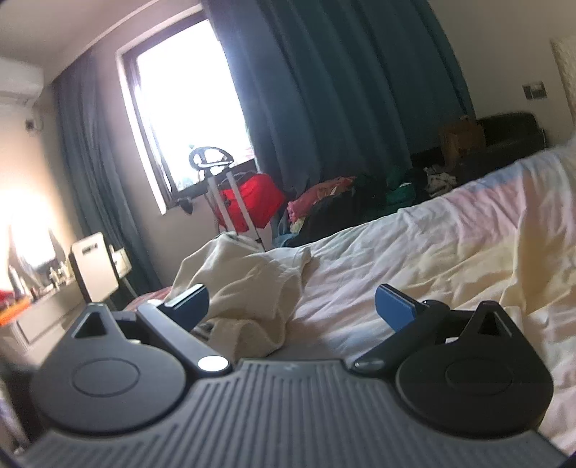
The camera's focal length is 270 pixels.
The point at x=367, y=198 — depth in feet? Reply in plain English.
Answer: It's 4 feet away.
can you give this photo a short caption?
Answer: gripper's view of a cluttered bedroom
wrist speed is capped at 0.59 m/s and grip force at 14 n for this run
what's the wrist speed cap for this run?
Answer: 0.59 m/s
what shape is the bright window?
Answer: it's a tall rectangle that looks tilted from this angle.
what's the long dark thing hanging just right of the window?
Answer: a curtain
